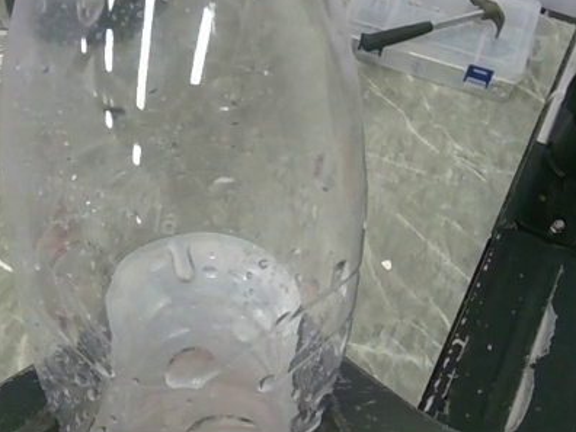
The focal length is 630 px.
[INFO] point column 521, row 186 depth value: 63.5 centimetres
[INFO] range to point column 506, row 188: 64.0 centimetres
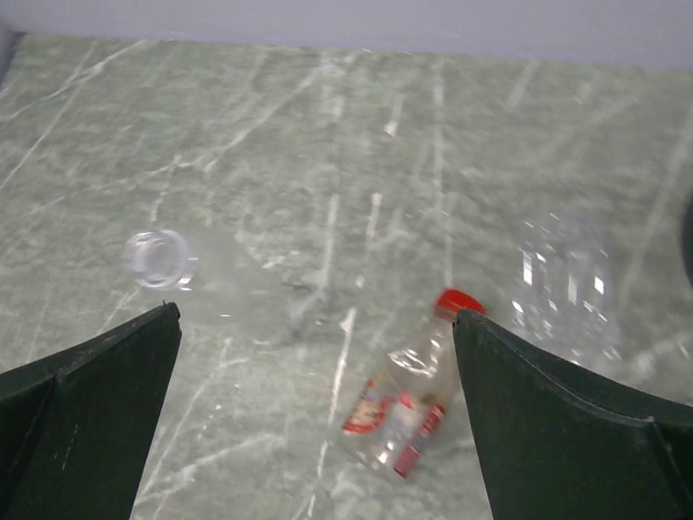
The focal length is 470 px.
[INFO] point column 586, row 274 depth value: 39.2 centimetres
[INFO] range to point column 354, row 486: 37.6 centimetres
